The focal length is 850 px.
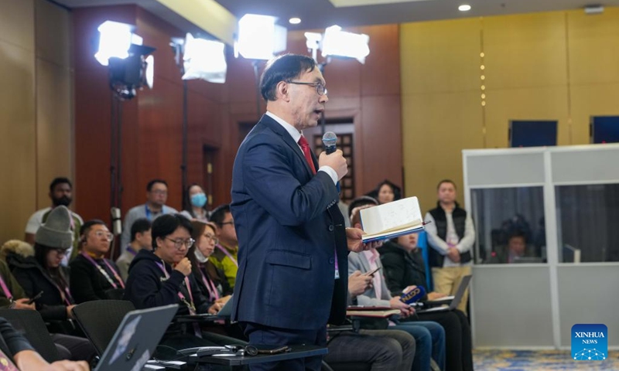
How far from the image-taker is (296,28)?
9234mm

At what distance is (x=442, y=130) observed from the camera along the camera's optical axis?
9.85m

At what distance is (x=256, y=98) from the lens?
1018 centimetres

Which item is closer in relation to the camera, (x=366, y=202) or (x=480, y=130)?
(x=366, y=202)

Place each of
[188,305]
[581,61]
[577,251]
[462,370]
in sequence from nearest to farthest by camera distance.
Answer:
1. [188,305]
2. [462,370]
3. [577,251]
4. [581,61]

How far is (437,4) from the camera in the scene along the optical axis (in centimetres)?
830

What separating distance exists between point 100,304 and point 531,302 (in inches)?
223

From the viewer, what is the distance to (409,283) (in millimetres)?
5676

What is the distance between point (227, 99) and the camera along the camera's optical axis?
10.3 m

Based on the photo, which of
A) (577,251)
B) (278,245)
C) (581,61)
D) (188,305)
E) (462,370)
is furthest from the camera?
(581,61)

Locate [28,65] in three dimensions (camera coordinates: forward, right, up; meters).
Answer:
(7.32, -2.43, 1.04)

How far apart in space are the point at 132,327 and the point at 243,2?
21.6ft

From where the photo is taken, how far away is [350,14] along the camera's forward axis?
8.59m

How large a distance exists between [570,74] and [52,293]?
6685mm

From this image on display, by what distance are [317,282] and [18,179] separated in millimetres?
5377

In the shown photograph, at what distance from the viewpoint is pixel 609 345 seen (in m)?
7.55

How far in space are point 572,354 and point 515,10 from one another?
5.82m

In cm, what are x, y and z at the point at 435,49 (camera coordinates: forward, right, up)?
(988, 147, 160)

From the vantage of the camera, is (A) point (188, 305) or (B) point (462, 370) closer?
(A) point (188, 305)

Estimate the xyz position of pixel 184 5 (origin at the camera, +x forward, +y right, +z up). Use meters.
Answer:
(8.44, -1.25, 1.79)

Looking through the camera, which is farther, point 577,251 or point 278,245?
point 577,251

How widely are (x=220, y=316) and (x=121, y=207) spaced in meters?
4.10

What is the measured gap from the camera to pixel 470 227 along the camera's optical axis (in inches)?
314
